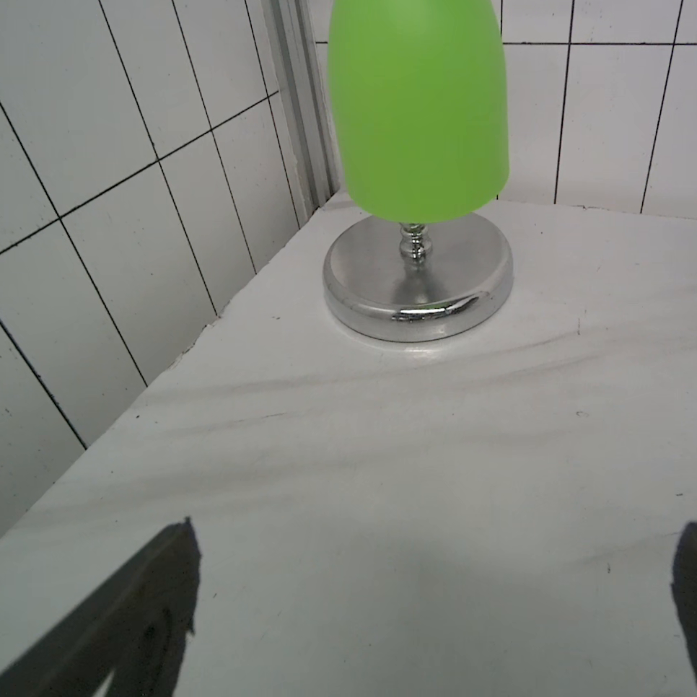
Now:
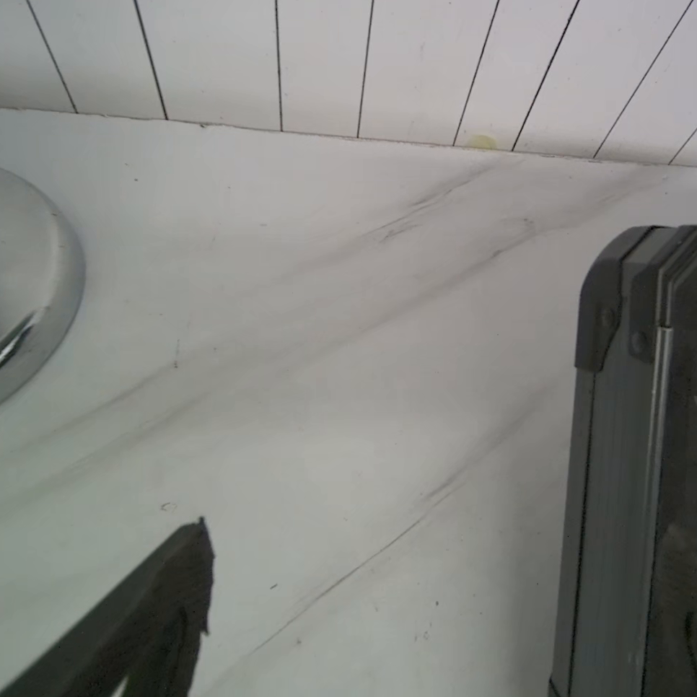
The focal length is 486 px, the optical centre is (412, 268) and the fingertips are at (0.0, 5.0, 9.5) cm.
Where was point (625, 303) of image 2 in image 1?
out of view
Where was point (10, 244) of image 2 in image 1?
[481, 244]
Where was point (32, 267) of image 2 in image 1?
[492, 259]
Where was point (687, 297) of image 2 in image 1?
out of view
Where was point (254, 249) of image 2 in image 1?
[630, 276]
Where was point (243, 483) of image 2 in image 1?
[643, 416]
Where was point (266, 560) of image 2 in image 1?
[670, 474]
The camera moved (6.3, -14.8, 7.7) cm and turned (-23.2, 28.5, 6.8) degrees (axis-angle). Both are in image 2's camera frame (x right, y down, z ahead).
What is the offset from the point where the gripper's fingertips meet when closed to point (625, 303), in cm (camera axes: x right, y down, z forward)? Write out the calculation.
Same point in image 1: out of view, so can't triangulate
Depth ~ 15.1 cm
Right of the camera = (x - centre x) * depth / focal length = (625 - 412) * 15.1 / 486 = 6.6 cm
Down from the camera = (y - centre y) * depth / focal length = (303 - 268) * 15.1 / 486 = 1.1 cm
Offset = (right, down, depth) - fingertips = (6.6, 1.1, 15.1) - (0.0, 5.0, 9.5) = (6.6, -3.9, 5.6) cm
Between the fingers? no
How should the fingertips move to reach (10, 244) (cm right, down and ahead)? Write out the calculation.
Same point in image 1: (481, 244)
Lens distortion: small
With the camera's turn undone = (481, 244) rotated by (23.2, -28.5, -6.8) degrees = (203, 24)
Shift in y = 24 - 244 = -220 px
Pixels from centre = 24 - 268 = -244 px
Depth = (focal length * move down - pixels from centre * move ahead) / shift = (486 * (-14.8) - (-244) * 7.7) / (-220) = (-7192.8 - (-1878.8)) / (-220) = -5314 / (-220) = 24.2 cm
Right of the camera ~ -20.2 cm
Down from the camera ~ -1.1 cm
Offset = (right, down, depth) - fingertips = (-20.2, -1.1, 24.2) - (0.0, 5.0, 9.5) = (-20.2, -6.1, 14.7) cm
Between the fingers? no
